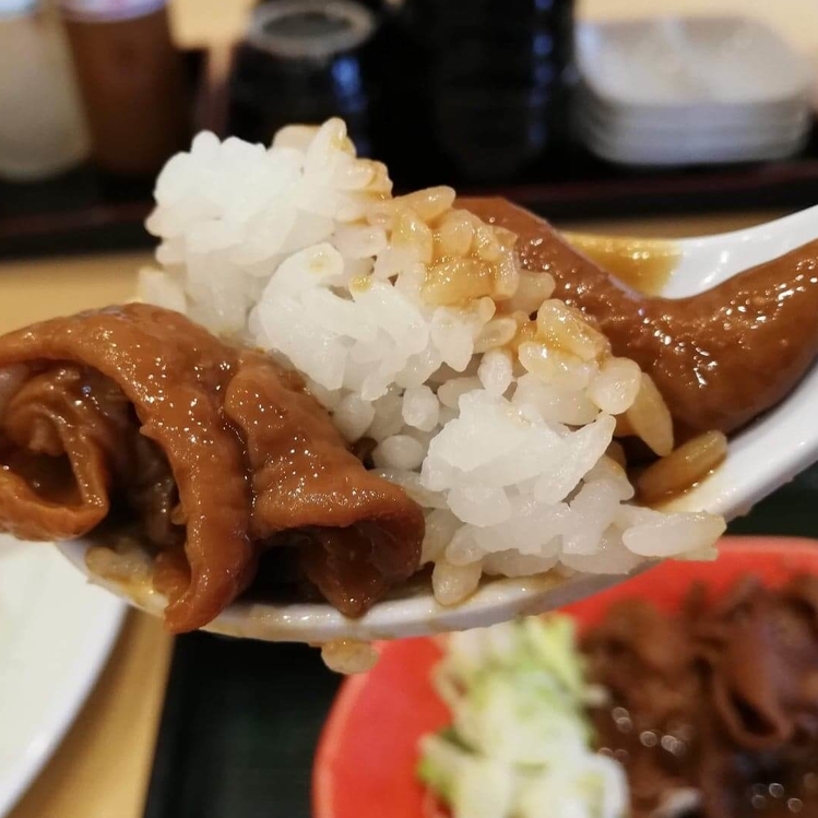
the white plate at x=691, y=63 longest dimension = 9.2 centimeters
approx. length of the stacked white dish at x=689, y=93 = 8.8 centimeters
